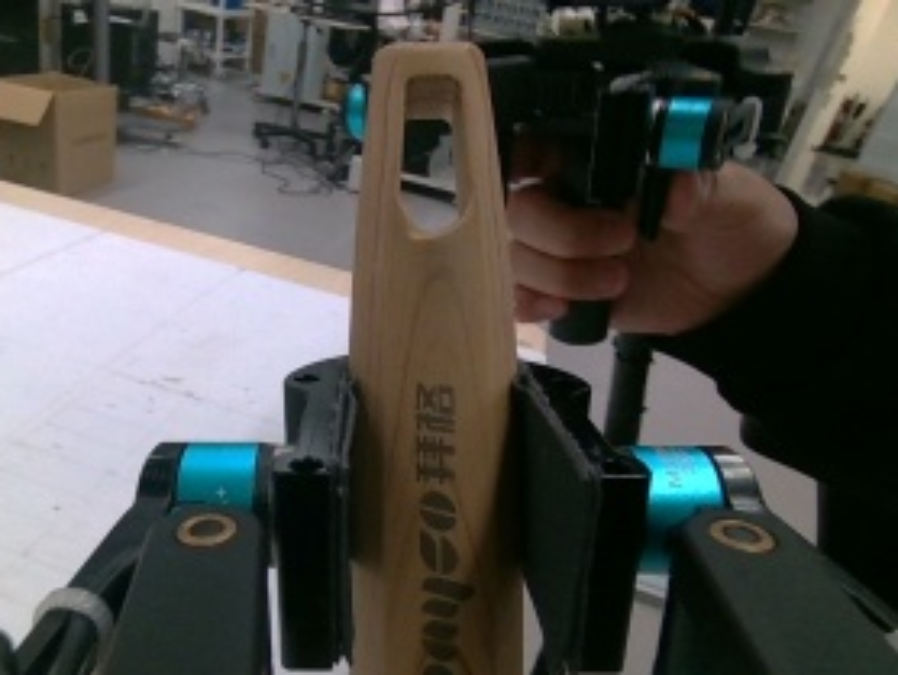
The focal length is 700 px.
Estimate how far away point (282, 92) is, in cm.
404.6
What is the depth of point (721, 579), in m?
0.063
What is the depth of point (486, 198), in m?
0.086
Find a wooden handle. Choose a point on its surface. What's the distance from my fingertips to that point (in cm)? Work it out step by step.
Where the fingertips would meet: pixel (422, 433), depth ≈ 11.4 cm
Wooden handle: pixel (431, 350), depth ≈ 8.4 cm
Ahead = object depth - fingertip depth = 8.4 - 11.4 = -3.0 cm
Right of the fingertips ≈ -0.1 cm
Down from the fingertips ≈ -1.2 cm
Total distance = √(ahead² + right² + down²) = √((-3.0)² + (-0.1)² + (-1.2)²) = 3.2 cm
